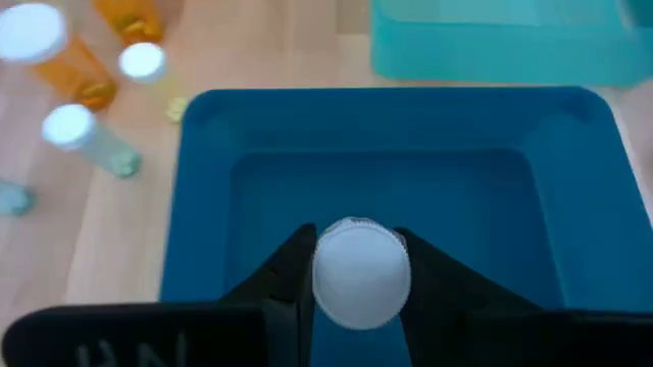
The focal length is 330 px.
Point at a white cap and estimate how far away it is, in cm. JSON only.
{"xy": [361, 264], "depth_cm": 8.3}
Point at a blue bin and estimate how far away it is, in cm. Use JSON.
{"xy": [488, 167], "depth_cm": 24.9}
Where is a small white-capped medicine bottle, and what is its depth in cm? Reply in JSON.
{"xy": [144, 57], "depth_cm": 20.1}
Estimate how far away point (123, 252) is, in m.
0.224
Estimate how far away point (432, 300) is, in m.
0.071
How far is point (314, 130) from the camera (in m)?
0.226
